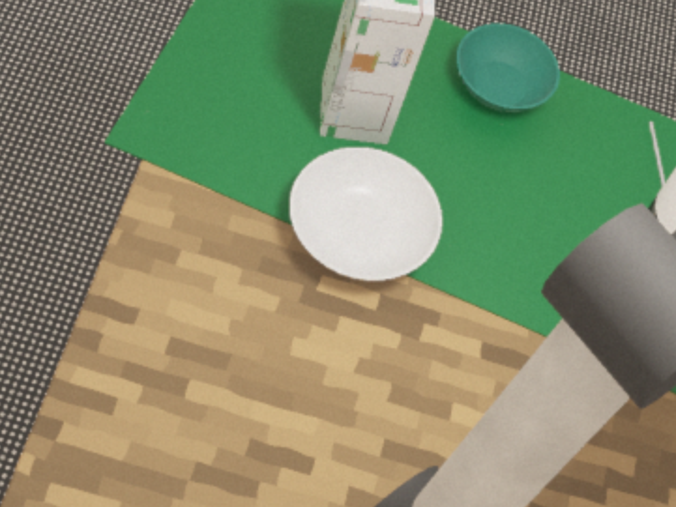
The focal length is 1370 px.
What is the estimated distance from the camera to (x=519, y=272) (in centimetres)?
128.7

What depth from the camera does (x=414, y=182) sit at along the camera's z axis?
128.4cm

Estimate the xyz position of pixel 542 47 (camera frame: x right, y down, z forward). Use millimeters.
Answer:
(210, -211, 1390)

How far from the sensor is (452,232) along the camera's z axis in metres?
1.296

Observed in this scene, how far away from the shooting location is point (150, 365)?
3.864 feet

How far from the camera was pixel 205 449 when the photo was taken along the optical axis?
1.149m

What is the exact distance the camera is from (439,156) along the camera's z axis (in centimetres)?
133.7

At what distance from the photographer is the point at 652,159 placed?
138.3 centimetres

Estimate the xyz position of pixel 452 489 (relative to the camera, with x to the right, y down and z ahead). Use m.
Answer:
(0.075, 0.155, 0.907)

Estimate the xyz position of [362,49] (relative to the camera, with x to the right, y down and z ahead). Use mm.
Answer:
(22, -181, 1206)

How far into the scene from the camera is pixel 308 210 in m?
1.264

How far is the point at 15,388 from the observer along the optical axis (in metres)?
2.099
